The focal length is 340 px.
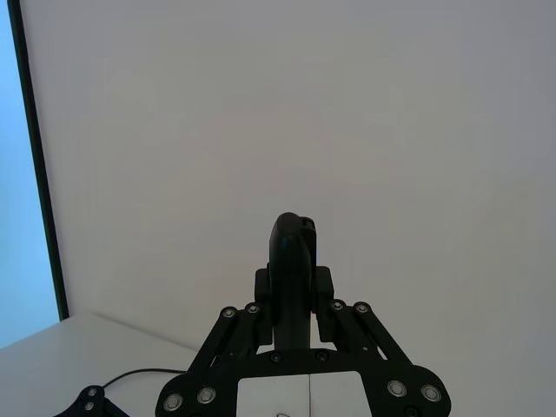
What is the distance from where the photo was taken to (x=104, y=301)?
0.766 m

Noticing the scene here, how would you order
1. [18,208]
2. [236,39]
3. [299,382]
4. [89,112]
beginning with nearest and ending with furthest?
[299,382] < [236,39] < [89,112] < [18,208]

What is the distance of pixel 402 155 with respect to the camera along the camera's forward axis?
1.391ft

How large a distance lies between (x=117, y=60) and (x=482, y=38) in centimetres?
55.1

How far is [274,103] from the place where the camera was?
481 millimetres

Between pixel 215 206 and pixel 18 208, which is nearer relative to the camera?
pixel 215 206

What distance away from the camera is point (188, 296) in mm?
645

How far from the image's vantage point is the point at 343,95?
43.7 centimetres

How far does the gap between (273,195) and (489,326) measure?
1.097ft

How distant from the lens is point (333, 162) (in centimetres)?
46.5

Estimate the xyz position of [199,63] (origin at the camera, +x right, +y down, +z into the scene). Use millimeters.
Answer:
(-123, -221, 519)

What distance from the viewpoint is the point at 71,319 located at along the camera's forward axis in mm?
741

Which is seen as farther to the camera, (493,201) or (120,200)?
(120,200)

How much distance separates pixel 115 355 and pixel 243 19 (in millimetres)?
613

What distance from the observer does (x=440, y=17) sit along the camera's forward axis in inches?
14.60

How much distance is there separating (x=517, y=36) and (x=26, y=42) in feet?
2.724

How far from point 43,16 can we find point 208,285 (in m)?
0.591

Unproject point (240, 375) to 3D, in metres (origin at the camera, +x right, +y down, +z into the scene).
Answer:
(-0.012, 0.052, 0.106)

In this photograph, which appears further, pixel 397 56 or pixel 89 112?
pixel 89 112

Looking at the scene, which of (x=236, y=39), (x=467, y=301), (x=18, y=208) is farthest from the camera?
(x=18, y=208)

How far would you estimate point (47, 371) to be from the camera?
22.96 inches

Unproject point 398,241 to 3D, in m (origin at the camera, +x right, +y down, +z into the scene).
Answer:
(0.157, 0.043, 0.451)

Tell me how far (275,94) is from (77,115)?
43.1 cm
